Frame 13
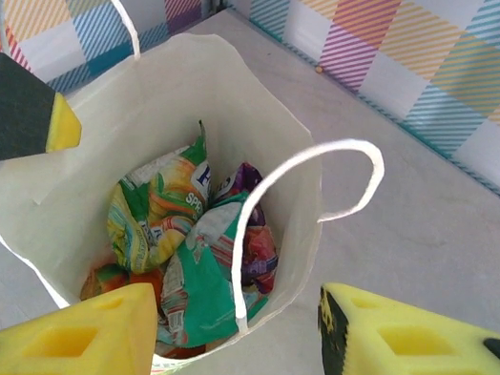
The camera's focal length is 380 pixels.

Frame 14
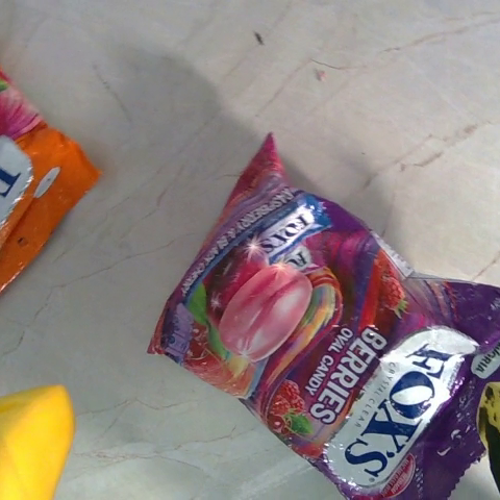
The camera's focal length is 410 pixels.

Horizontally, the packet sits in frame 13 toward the left.
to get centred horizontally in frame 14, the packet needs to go left.
